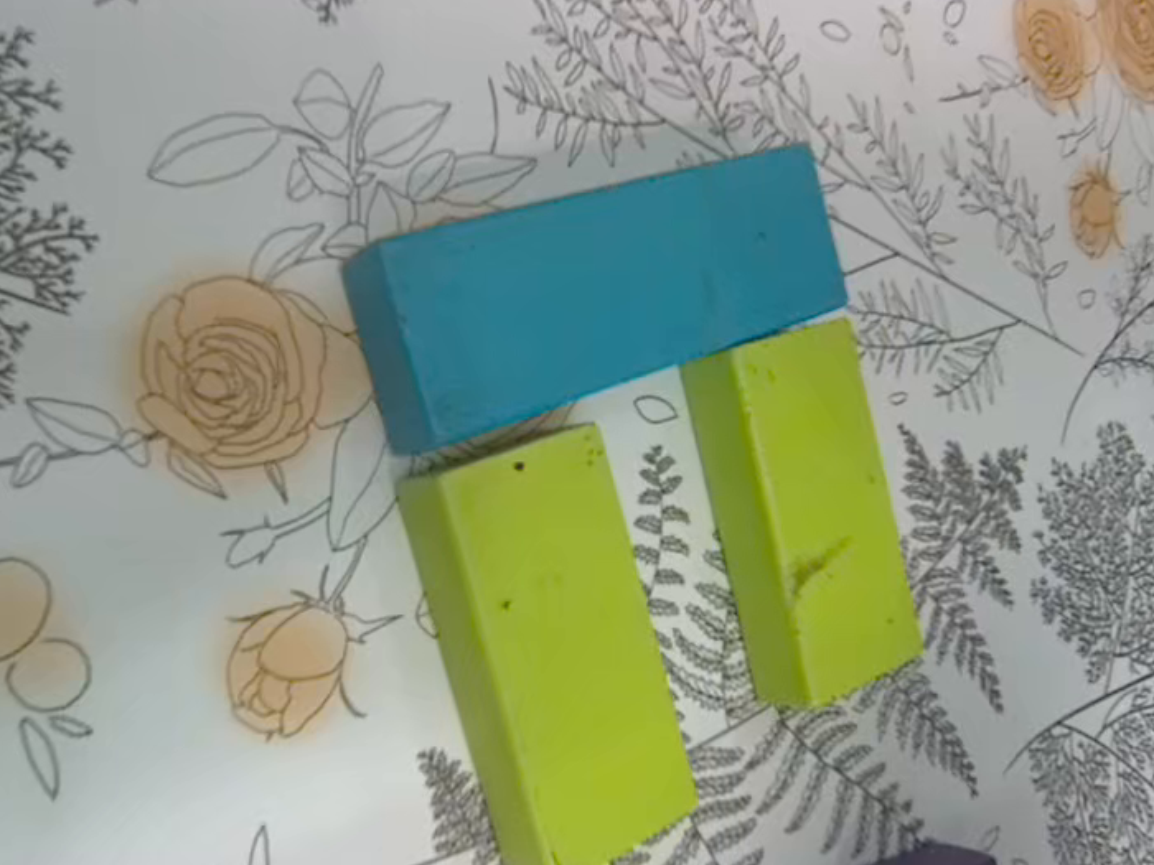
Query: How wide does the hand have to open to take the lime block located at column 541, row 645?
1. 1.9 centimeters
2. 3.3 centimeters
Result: 2
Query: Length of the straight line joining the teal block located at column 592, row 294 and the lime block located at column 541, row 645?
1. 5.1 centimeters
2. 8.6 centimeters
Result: 1
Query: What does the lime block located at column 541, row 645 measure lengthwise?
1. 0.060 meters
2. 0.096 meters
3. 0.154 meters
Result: 1
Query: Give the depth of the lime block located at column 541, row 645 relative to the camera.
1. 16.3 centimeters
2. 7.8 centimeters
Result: 1
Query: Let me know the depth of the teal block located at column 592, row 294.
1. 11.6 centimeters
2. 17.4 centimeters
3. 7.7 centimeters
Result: 2
